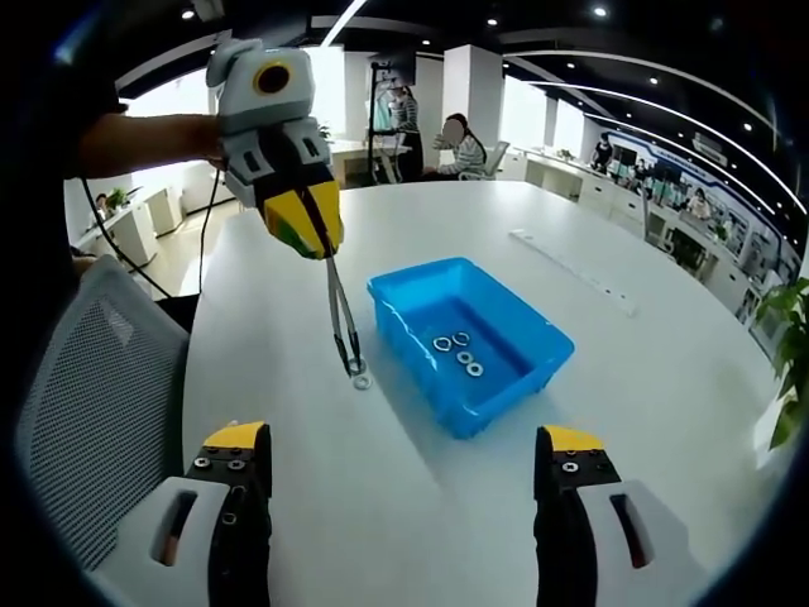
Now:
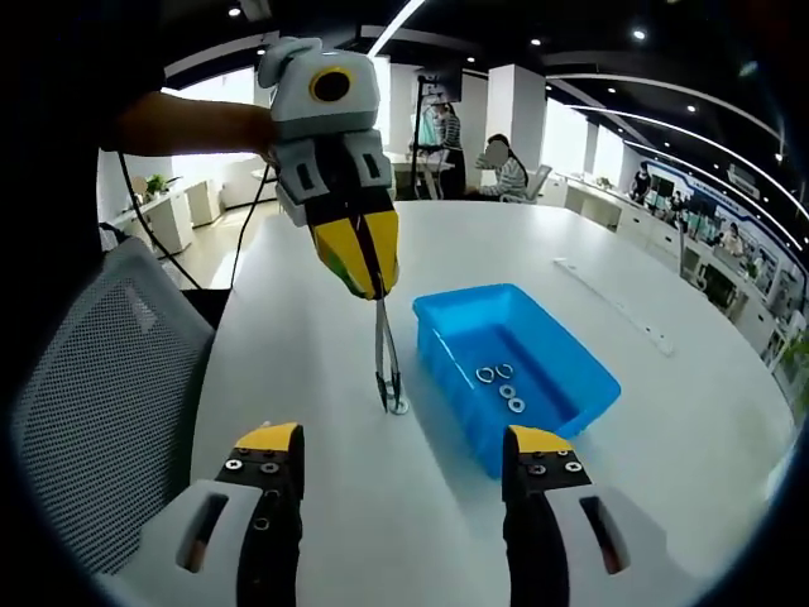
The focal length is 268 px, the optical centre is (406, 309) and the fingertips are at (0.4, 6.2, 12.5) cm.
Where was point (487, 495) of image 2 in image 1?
[452, 454]
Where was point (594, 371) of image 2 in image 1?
[547, 331]
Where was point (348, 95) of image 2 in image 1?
[287, 86]
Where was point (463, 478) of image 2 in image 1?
[430, 441]
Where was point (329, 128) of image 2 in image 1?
[271, 118]
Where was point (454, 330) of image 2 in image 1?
[410, 306]
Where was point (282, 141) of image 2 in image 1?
[229, 134]
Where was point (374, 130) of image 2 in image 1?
[311, 117]
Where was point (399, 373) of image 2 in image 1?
[357, 337]
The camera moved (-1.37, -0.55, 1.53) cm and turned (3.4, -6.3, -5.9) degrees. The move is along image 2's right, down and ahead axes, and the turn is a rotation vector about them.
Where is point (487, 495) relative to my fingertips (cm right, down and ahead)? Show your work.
Match in image 1: (452, 454)
Lens distortion: too large to triangulate
Estimated depth: about 14.6 cm
Right of the camera: about 5.6 cm
Down from the camera: about 12.8 cm
From the fingertips = (right, down, depth) - fingertips = (5.6, 12.8, 14.6) - (0.4, 6.2, 12.5) = (5.2, 6.6, 2.1) cm
Is that point where the fingertips would close? no
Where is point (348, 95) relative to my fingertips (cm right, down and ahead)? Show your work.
Match in image 1: (287, 86)
Lens distortion: too large to triangulate
Estimated depth: about 13.2 cm
Right of the camera: about -3.8 cm
Down from the camera: about -14.1 cm
From the fingertips = (right, down, depth) - fingertips = (-3.8, -14.1, 13.2) - (0.4, 6.2, 12.5) = (-4.2, -20.3, 0.7) cm
Is that point where the fingertips would close? no
